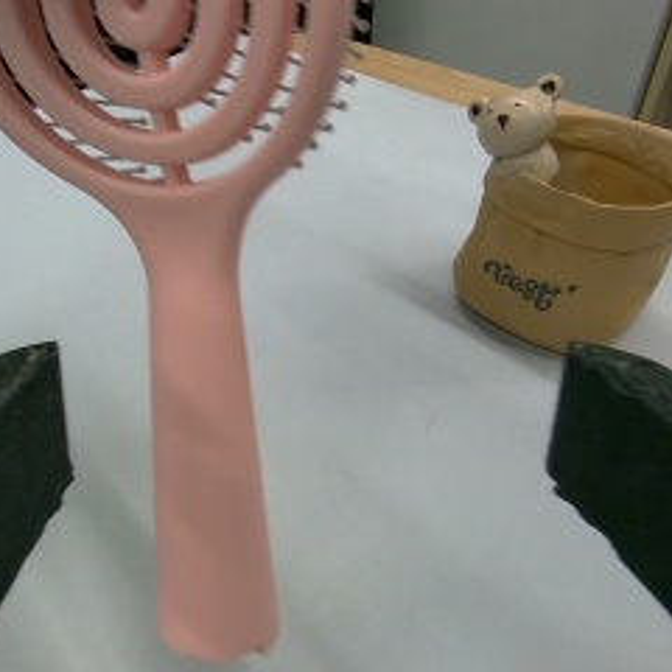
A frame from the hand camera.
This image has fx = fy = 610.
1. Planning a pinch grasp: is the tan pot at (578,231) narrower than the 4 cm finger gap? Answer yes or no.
no
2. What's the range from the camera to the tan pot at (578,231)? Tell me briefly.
The z-distance from the camera to the tan pot at (578,231) is 8.7 in.
